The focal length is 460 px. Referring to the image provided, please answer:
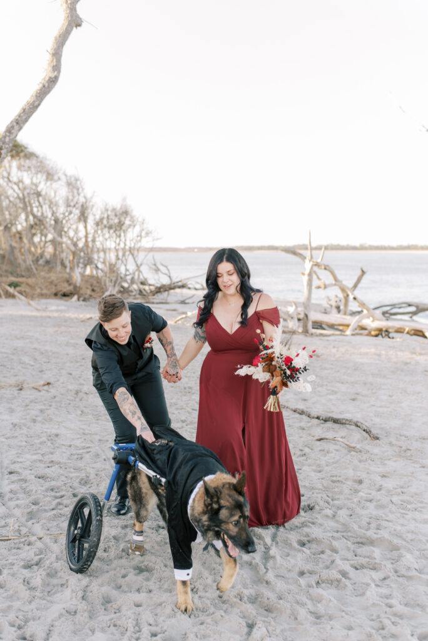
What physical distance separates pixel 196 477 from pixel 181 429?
3.69 meters

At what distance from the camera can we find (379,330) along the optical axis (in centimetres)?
1500

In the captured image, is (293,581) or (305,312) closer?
(293,581)

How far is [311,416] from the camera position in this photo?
6805 millimetres

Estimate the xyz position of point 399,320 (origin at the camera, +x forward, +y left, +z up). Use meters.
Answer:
(19.28, -7.70, -0.01)

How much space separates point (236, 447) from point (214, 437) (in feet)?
0.67

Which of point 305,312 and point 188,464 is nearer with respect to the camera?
point 188,464

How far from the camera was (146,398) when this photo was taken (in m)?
3.85

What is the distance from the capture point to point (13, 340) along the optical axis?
11.1m

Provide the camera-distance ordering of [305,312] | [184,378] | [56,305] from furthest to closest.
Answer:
1. [56,305]
2. [305,312]
3. [184,378]

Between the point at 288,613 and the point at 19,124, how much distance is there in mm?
7290

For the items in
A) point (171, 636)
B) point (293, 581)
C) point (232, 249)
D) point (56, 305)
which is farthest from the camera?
point (56, 305)

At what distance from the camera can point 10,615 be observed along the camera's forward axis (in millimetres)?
2787

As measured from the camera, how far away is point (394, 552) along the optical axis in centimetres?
364

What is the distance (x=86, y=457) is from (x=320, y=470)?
104 inches

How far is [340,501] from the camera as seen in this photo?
4477 mm

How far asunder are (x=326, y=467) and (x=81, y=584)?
3.05 meters

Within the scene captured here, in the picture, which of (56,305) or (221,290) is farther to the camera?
(56,305)

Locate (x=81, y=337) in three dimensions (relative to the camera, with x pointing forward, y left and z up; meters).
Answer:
(12.52, 3.58, -0.46)

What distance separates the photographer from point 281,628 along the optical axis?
2.80 meters

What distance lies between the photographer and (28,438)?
5668 mm

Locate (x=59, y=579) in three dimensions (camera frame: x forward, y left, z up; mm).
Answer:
(3189, 1059, -1781)

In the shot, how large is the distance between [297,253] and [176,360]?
31.9 ft
